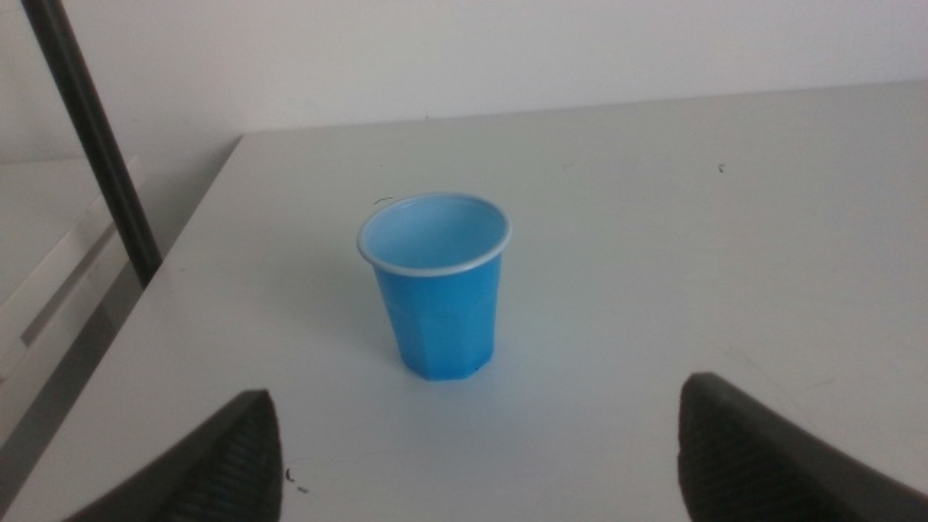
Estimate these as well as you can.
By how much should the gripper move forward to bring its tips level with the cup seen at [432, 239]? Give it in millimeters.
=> ~226 mm
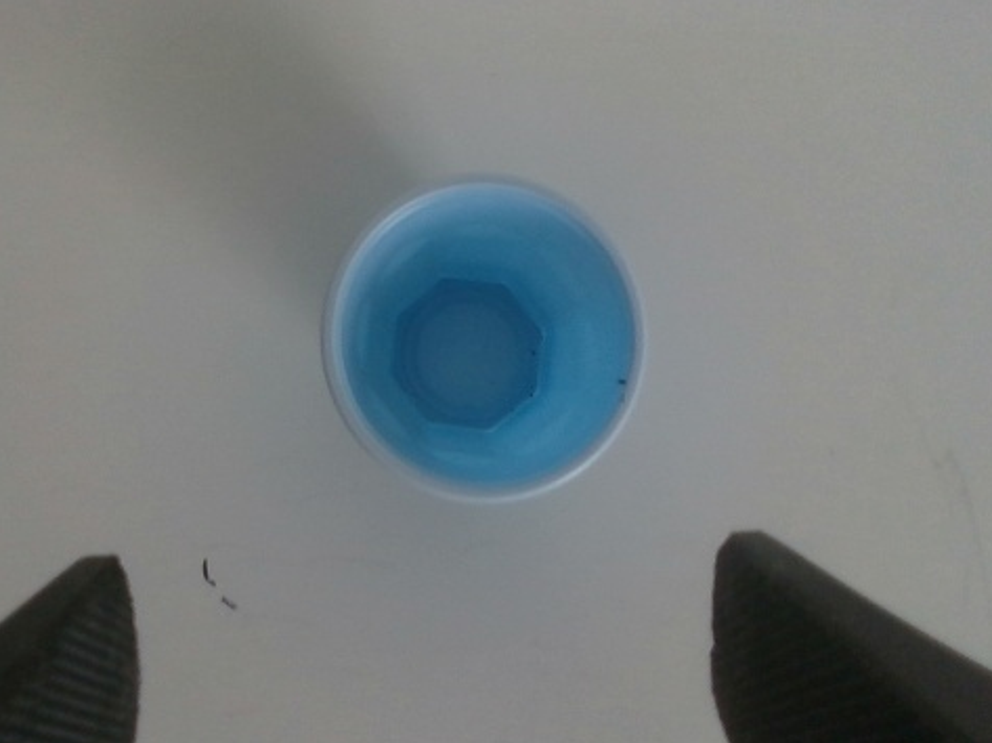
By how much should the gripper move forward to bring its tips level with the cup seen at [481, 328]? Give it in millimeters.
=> ~168 mm
